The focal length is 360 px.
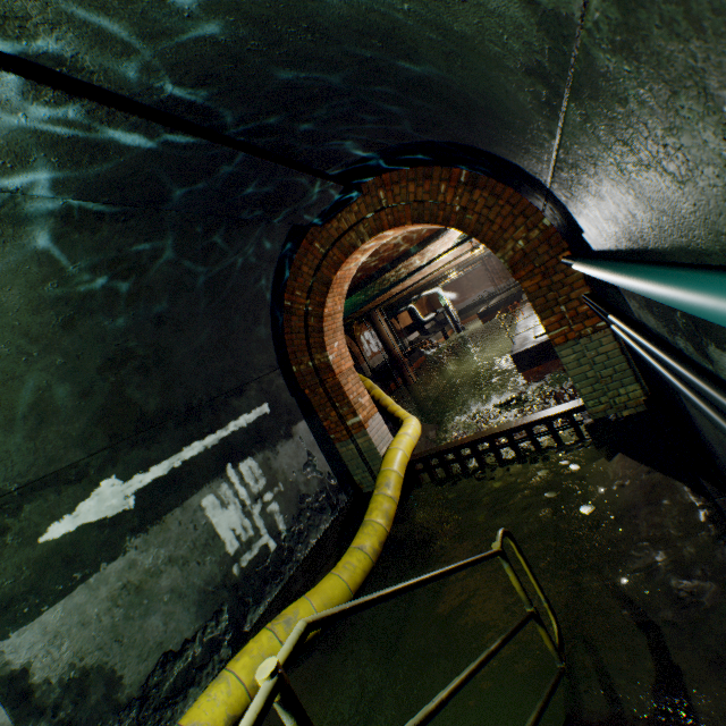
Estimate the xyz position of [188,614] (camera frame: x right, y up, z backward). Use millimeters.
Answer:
(-1770, -2554, -3689)

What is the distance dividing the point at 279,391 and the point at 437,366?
30977 millimetres

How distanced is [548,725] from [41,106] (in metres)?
4.82

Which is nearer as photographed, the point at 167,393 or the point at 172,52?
the point at 172,52

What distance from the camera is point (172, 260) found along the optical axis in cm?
380

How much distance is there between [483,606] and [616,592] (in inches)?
49.8

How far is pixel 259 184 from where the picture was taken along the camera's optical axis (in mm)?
3500

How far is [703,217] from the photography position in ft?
2.65

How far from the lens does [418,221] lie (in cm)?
499

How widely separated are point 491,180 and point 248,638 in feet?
19.3

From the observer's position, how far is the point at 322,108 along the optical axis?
2.72 m

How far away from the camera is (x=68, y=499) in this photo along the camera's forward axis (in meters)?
3.26

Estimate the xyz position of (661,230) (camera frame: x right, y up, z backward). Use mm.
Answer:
(907, 401, -1102)

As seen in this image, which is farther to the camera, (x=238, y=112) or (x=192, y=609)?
(x=192, y=609)

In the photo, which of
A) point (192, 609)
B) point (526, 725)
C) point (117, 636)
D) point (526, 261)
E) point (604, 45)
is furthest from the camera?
point (526, 261)

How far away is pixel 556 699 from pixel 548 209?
3966 mm

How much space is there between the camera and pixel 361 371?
2855 centimetres

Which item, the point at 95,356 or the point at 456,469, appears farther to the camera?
the point at 456,469

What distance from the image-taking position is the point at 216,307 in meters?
4.71

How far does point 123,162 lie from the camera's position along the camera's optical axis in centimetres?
243

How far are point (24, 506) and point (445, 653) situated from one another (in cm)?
391

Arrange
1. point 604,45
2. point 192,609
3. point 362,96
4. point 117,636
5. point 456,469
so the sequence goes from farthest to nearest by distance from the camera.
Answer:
point 456,469
point 192,609
point 117,636
point 362,96
point 604,45

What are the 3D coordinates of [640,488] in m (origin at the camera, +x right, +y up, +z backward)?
(2.78, -1.26, -3.64)
